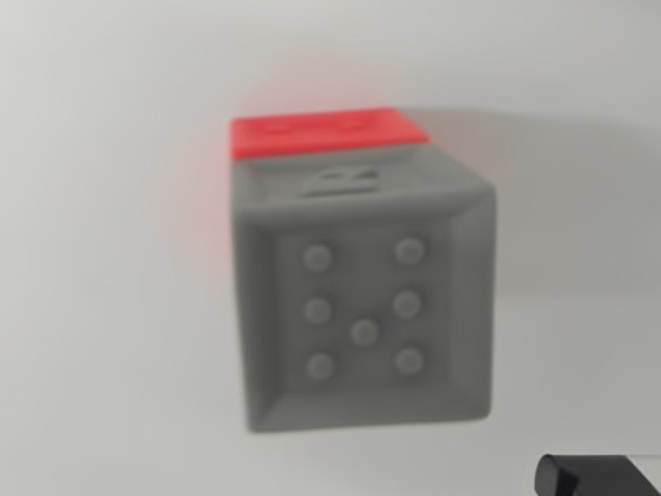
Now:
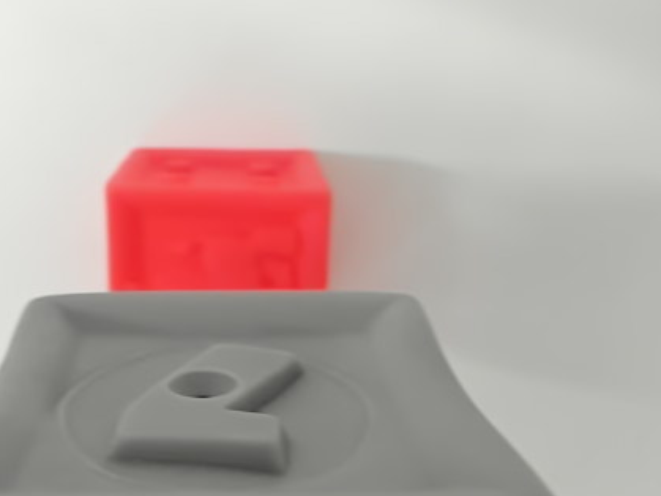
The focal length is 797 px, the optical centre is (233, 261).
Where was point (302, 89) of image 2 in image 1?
[379, 52]
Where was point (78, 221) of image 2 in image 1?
[184, 188]
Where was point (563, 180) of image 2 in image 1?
[619, 117]
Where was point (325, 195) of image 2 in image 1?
[422, 139]
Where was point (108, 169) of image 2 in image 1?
[209, 139]
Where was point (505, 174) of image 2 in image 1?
[566, 115]
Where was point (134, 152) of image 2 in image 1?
[235, 122]
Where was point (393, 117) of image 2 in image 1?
[463, 72]
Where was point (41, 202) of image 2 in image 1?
[152, 173]
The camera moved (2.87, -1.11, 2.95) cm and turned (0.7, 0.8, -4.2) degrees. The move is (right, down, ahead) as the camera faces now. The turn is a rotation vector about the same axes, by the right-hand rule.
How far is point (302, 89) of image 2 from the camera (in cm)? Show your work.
Same point in image 1: (379, 52)
Lens distortion: small
Without the rotation = (379, 52) rotated by (-0.7, -0.8, 4.2) degrees = (382, 74)
Disparity in x = 382 − 302 = 80 px
Pixels from centre = 382 − 233 = 149 px
Depth = (focal length × move right − pixels from centre × move ahead) ÷ disparity = (797 × 2.87 − 149 × 2.95) ÷ 80 = (2287.39 − 439.55) ÷ 80 = 1847.84 ÷ 80 = 23.1 cm
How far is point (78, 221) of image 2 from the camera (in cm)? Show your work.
Same point in image 1: (184, 188)
Lens distortion: small
Without the rotation = (184, 188) rotated by (-0.7, -0.8, 4.2) degrees = (178, 194)
Disparity in x = 178 − 78 = 100 px
Pixels from centre = 178 − 233 = -55 px
Depth = (focal length × move right − pixels from centre × move ahead) ÷ disparity = (797 × 2.87 − (-55) × 2.95) ÷ 100 = (2287.39 − (-162.25)) ÷ 100 = 2449.64 ÷ 100 = 24.5 cm
